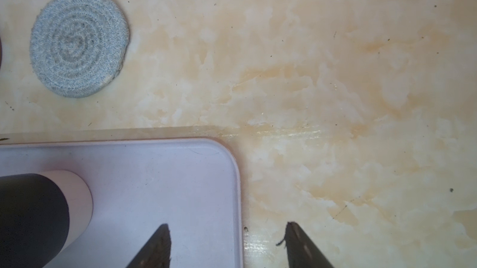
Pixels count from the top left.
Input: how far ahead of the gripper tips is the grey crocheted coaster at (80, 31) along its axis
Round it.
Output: Roughly 16 cm.
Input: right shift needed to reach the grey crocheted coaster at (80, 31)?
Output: No.
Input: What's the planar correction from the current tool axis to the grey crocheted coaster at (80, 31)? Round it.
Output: 15 cm to the left / 7 cm up.
